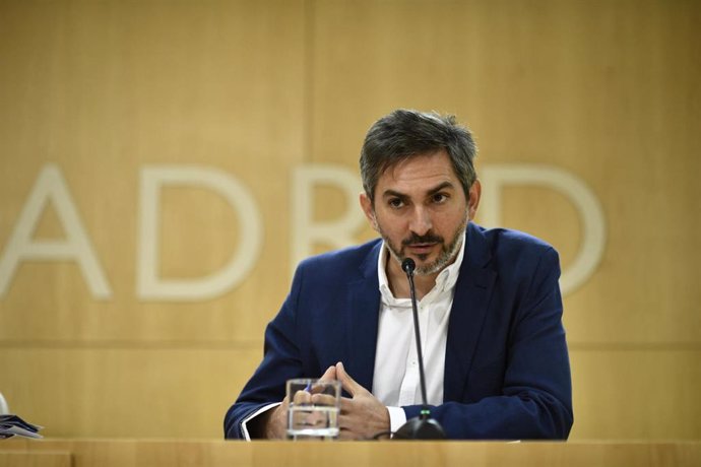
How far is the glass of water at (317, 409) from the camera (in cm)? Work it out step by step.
Edges: (312, 378), (312, 438)
Real size parallel to the image plane ≈ 8.3 cm
Size in the image = 438 − 378 = 60 px
Focal length ≈ 3500 px
Depth = focal length × real size ÷ size in the image = 3500 × 8.3 ÷ 60 = 484.2 cm
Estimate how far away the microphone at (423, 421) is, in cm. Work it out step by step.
Edges: (412, 259), (403, 439)
Real size parallel to the image plane ≈ 24.3 cm
Size in the image = √((412 − 403)² + (439 − 259)²) = 180 px
Depth = focal length × real size ÷ size in the image = 3500 × 24.3 ÷ 180 = 472.5 cm
